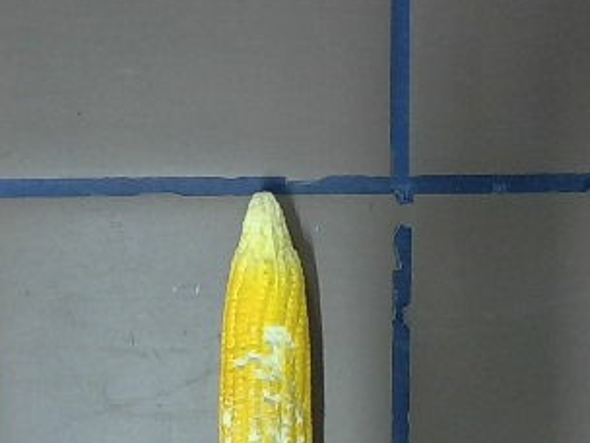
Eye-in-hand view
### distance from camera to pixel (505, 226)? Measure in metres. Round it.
0.49

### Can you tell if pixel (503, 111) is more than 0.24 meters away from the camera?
Yep

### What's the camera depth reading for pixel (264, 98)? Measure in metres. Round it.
0.49

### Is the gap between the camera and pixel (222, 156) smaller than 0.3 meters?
Nope

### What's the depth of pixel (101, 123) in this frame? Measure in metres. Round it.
0.49

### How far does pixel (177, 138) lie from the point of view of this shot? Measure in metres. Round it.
0.49

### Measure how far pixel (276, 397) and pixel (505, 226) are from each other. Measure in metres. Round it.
0.16

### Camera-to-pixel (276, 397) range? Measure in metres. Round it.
0.46

